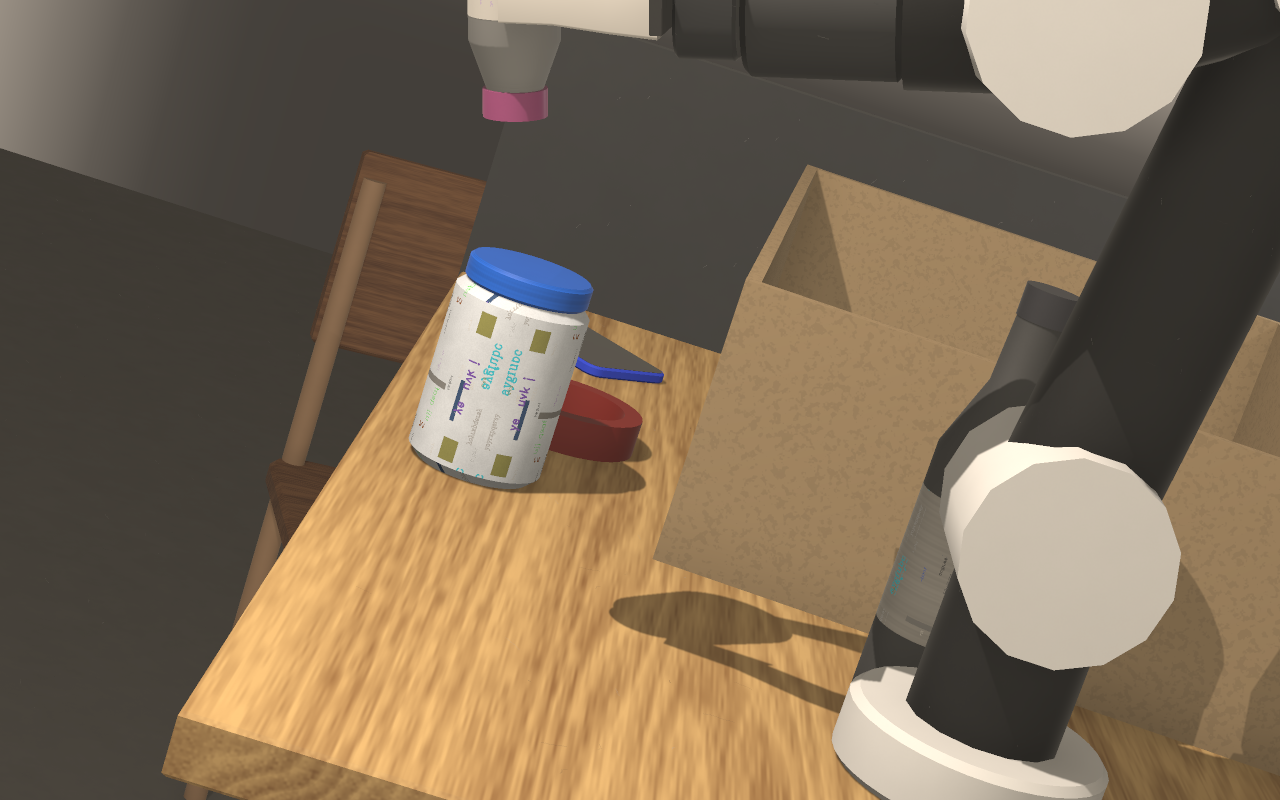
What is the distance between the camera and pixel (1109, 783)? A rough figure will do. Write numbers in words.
One hundred twenty-two centimetres.
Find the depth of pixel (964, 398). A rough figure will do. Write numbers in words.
One hundred thirty centimetres.
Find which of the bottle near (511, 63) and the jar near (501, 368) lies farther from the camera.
The jar.
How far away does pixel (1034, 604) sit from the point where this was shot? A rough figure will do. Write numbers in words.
One hundred seven centimetres.
